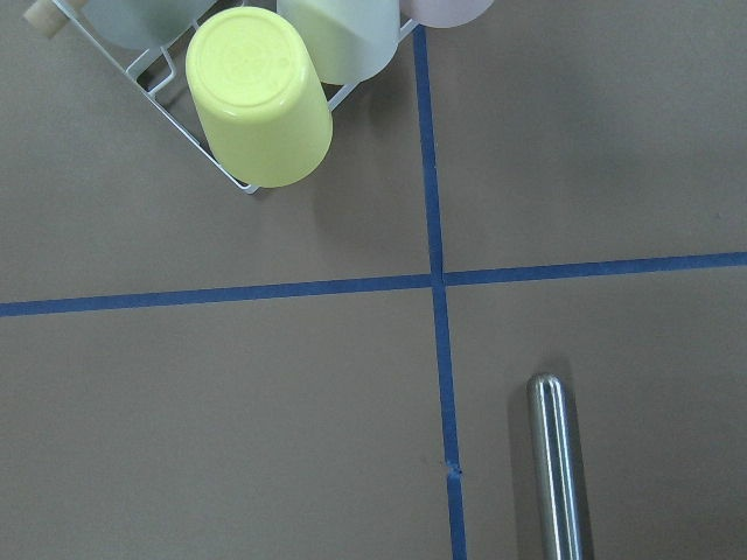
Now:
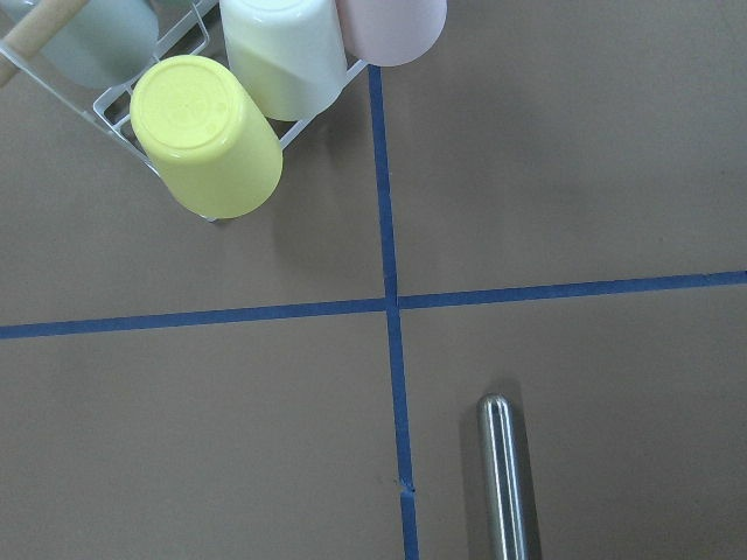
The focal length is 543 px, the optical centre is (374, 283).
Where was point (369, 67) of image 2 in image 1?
[415, 32]
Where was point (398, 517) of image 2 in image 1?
[444, 499]
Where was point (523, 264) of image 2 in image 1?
[574, 239]
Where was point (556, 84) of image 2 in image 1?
[609, 52]
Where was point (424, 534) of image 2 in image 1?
[471, 517]
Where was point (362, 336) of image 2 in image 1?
[406, 313]
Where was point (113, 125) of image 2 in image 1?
[147, 92]
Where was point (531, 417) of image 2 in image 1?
[582, 397]
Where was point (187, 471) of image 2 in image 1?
[226, 451]
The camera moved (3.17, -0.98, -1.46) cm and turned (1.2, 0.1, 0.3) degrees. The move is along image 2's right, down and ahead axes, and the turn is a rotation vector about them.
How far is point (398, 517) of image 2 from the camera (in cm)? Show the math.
In image 1: (444, 499)
Lens distortion: small
Without the rotation = (444, 499) rotated by (-1.2, -0.1, -0.3) degrees = (445, 512)
Shift in x = 445 - 398 = 47 px
Pixels from centre = 445 - 374 = 71 px
Depth = (focal length * move right - pixels from centre * move ahead) / shift = (543 * 3.17 - 71 * (-1.46)) / 47 = (1721.31 - (-103.66)) / 47 = 1824.97 / 47 = 38.8 cm
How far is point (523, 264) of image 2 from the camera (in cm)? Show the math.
In image 1: (574, 239)
Lens distortion: small
Without the rotation = (574, 239) rotated by (-1.2, -0.1, -0.3) degrees = (572, 249)
Shift in x = 572 - 523 = 49 px
Pixels from centre = 572 - 374 = 198 px
Depth = (focal length * move right - pixels from centre * move ahead) / shift = (543 * 3.17 - 198 * (-1.46)) / 49 = (1721.31 - (-289.08)) / 49 = 2010.39 / 49 = 41.0 cm
